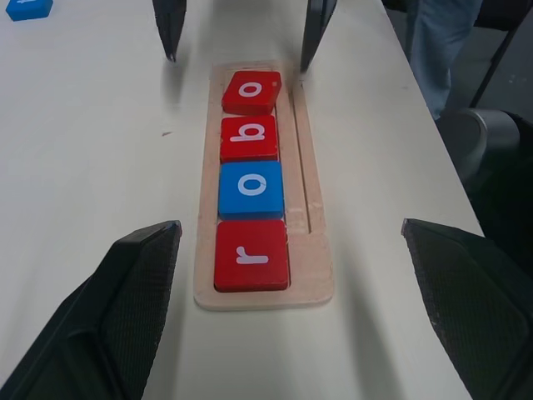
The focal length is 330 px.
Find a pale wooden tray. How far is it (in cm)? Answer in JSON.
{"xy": [310, 257], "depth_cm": 13.5}
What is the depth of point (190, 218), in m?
0.153
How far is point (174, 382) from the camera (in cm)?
11.5
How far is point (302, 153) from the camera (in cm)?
16.8
